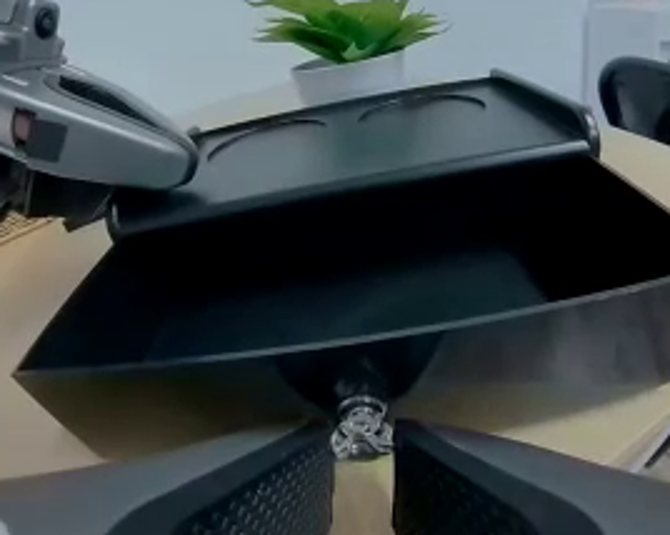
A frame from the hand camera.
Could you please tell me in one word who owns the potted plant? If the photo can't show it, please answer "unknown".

Unknown

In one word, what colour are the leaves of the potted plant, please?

Green

Find which of the small knob at (361, 426) and the spot at (111, 203) lies farther from the camera.

spot at (111, 203)

What's the depth to the spot at (521, 488) in cm? Leave out the unit.

6.4

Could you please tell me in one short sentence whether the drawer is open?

Yes, the drawer is open.

